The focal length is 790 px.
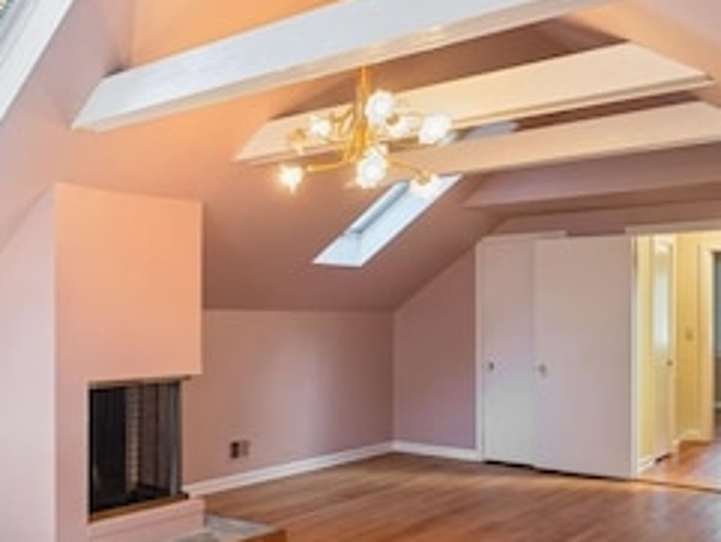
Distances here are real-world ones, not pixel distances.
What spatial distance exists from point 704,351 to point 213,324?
19.5 ft

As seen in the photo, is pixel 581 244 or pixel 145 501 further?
pixel 581 244

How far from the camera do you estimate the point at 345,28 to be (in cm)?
299

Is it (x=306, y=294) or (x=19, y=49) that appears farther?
(x=306, y=294)

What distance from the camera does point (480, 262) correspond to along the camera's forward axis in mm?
7890

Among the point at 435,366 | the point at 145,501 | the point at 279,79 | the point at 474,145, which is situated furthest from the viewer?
the point at 435,366

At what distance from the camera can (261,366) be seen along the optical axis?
21.6ft

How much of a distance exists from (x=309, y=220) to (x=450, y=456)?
320cm

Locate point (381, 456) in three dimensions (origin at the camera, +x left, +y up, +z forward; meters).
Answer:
(-0.12, -1.78, 7.88)

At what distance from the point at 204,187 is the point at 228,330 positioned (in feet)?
5.89

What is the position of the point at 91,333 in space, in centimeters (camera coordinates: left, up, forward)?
(147, -34, 409)

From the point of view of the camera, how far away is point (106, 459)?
465cm

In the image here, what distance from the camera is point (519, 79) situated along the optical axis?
4.03 m

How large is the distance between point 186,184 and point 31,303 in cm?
120

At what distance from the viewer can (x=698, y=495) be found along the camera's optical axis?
6.85 meters

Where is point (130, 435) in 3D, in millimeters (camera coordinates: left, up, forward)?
(1463, -1043, 4801)

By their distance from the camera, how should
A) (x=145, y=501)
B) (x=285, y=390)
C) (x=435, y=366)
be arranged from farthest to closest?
(x=435, y=366), (x=285, y=390), (x=145, y=501)

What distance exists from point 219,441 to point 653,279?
4.20 m

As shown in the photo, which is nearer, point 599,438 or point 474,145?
point 474,145

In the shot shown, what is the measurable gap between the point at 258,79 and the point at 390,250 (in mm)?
4013

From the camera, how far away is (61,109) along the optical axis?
3520 millimetres

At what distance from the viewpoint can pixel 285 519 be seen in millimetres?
5425

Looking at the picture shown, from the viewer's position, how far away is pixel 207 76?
3.27m
